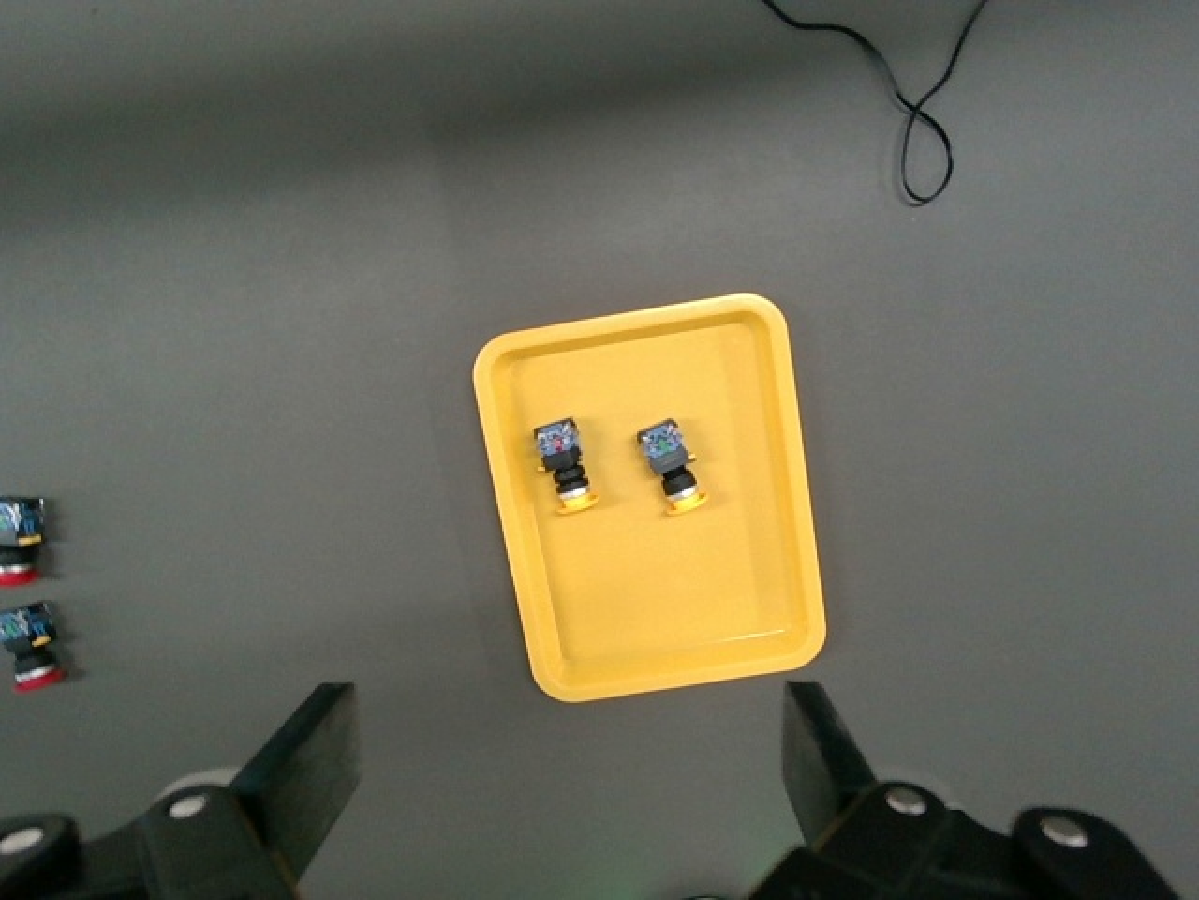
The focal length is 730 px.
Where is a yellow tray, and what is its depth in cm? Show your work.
Pixel: (639, 599)
Opposite edges: (623, 313), (685, 685)
Span in pixels = sqrt((685 - 623)^2 + (685 - 313)^2) = 377 px
True span ≈ 33.7 cm
Distance from the camera = focal length * true span / span in pixels = 730 * 33.7 / 377 = 65.3 cm
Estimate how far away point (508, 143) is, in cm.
61.0
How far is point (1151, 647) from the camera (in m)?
0.66
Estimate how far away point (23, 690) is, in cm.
67.1
